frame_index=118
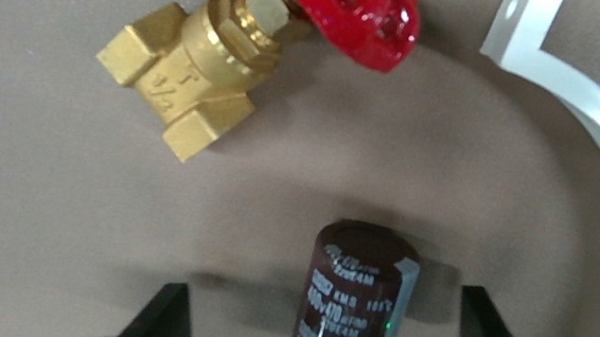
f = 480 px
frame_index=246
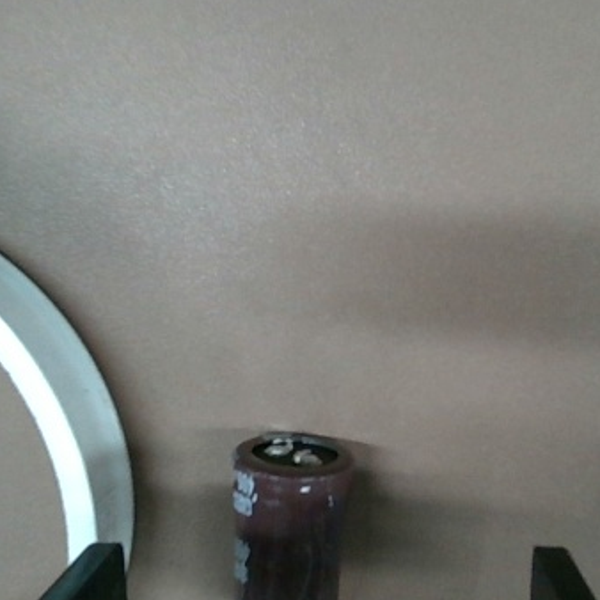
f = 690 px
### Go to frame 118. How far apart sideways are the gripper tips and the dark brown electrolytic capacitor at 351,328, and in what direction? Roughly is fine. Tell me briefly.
Maybe 1 cm right.

